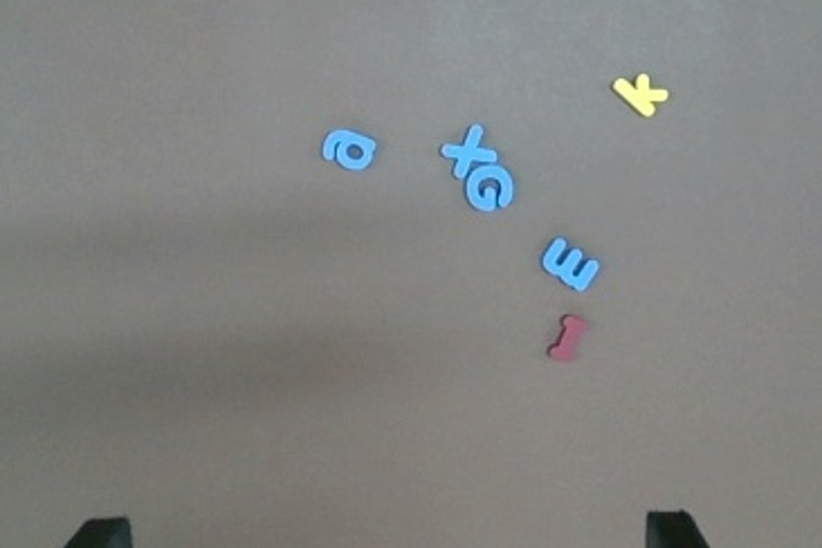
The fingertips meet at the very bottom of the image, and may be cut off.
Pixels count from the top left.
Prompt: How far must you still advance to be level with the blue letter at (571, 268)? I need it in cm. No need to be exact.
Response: 43 cm.

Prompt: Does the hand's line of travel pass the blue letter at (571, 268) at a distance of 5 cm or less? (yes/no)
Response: No.

